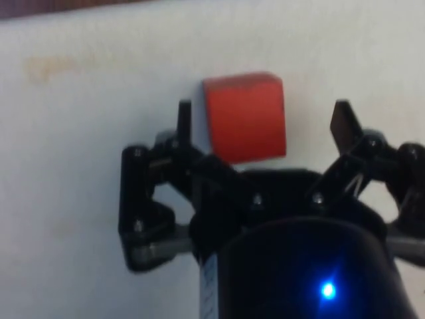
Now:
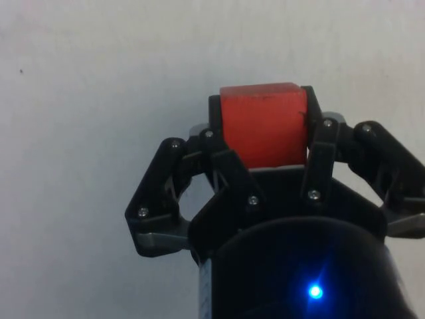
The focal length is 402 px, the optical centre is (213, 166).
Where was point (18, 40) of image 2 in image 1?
out of view
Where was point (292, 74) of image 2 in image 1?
out of view
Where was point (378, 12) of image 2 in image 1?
hidden
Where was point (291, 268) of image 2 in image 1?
on the gripper
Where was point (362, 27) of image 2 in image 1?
hidden
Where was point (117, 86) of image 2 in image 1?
out of view
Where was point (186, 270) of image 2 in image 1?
out of view
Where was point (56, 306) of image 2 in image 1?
out of view
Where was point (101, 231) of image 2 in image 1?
out of view
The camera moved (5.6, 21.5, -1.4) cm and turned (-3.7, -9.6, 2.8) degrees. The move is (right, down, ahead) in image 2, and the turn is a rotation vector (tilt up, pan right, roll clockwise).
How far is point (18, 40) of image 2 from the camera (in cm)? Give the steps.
In image 1: out of view, so can't triangulate
Depth by eye ≈ 38.1 cm
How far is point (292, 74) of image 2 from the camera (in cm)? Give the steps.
In image 1: out of view, so can't triangulate
Depth by eye ≈ 38.1 cm
